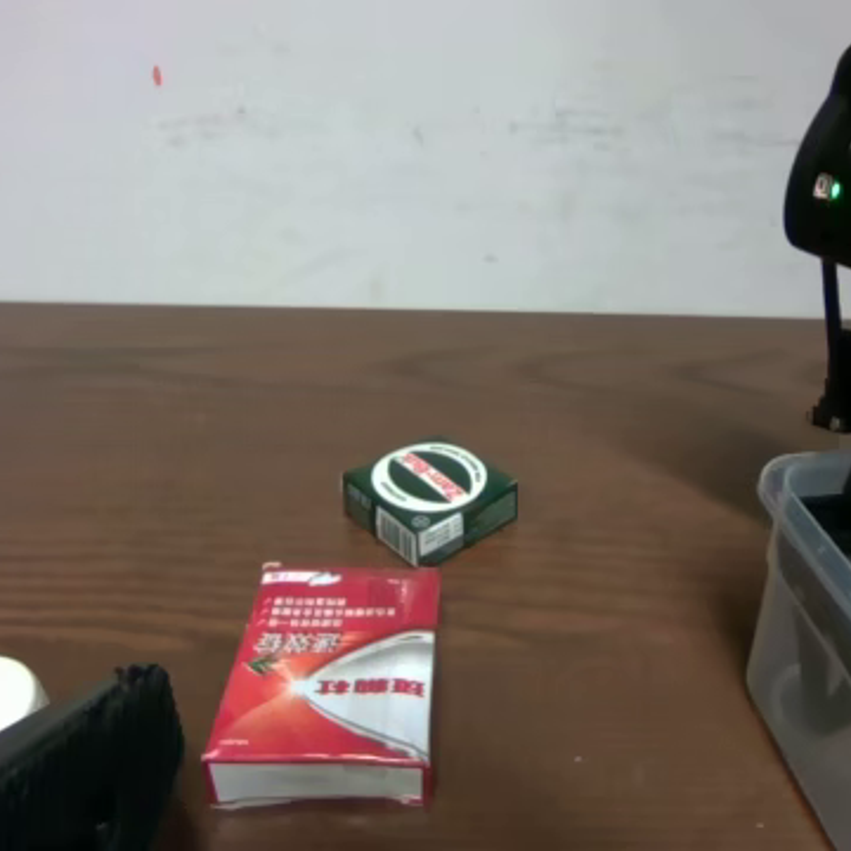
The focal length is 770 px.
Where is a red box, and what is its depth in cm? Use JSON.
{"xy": [320, 729], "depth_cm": 24.8}
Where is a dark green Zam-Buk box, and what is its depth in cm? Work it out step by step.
Location: (426, 497)
Opposite edges: (366, 529), (501, 470)
Apparent span = √((501 − 366)² + (529 − 470)²) = 147 px
Real span ≈ 7.1 cm
Depth = focal length × real span / apparent span = 770 × 7.1 / 147 = 37.2 cm
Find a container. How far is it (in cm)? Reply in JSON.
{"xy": [840, 648], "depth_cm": 23.0}
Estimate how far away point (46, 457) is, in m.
0.42
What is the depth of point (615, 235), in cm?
59.3
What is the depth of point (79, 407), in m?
0.47
